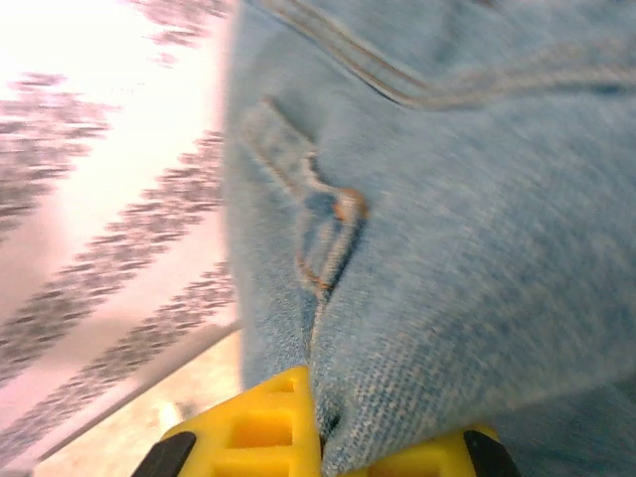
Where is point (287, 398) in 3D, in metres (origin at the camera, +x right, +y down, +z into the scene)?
(-0.006, 0.030, 0.075)

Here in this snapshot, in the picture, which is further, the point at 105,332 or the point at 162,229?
the point at 105,332

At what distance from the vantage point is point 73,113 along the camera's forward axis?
1.078 feet

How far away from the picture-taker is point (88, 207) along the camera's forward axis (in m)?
0.395

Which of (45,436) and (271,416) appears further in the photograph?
(45,436)

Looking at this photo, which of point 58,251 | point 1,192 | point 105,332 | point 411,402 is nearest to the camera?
point 411,402

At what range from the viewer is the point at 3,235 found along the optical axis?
392 mm

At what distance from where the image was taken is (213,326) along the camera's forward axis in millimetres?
588

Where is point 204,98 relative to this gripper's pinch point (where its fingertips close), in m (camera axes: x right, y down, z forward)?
(-0.103, -0.164, 0.255)

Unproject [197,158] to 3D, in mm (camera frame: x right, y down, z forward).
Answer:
(-120, -84, 388)

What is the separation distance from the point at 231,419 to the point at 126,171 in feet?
1.209

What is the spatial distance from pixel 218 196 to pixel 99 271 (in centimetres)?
17.5

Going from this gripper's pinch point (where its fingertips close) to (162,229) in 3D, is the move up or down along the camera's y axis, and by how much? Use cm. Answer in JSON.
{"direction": "up", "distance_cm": 5.1}

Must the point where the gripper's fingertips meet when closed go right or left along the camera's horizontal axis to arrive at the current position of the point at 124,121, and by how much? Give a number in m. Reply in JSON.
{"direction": "left", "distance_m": 0.172}

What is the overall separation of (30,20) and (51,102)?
2.43 inches

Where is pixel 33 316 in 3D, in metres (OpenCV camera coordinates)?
(-0.354, 0.092, 0.481)

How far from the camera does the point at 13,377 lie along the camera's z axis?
0.555 meters

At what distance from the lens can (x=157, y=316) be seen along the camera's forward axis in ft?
1.778

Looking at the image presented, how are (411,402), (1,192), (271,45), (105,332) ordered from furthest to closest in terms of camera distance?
(105,332) → (1,192) → (271,45) → (411,402)

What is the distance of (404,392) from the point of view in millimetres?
66

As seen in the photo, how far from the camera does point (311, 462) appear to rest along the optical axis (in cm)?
5.7

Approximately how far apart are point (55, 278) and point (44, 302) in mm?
47

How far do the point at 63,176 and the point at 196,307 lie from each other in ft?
0.819

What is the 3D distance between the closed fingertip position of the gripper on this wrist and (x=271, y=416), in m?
0.025

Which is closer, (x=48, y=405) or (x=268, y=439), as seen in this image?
(x=268, y=439)

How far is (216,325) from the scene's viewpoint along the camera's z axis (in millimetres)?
589

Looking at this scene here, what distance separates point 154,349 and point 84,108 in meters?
0.387
